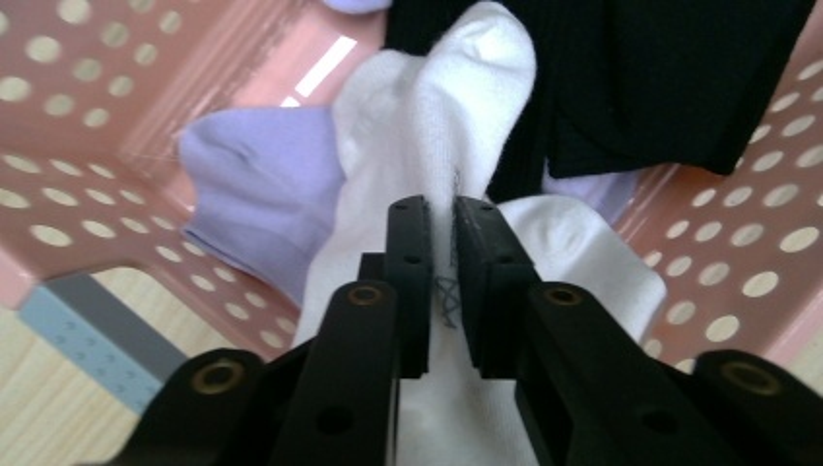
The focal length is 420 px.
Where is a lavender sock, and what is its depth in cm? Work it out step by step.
Location: (259, 152)
Opposite edges: (259, 108), (264, 279)
Apparent size = √((264 - 259)² + (279 - 108)²) = 171 px
Physical size ≈ 6.9 cm
Distance = focal length · physical size / apparent size = 420 · 6.9 / 171 = 16.9 cm
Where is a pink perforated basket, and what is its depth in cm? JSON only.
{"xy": [119, 68], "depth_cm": 14.8}
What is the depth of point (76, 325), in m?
0.097
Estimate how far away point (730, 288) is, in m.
0.116
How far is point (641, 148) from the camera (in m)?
0.145
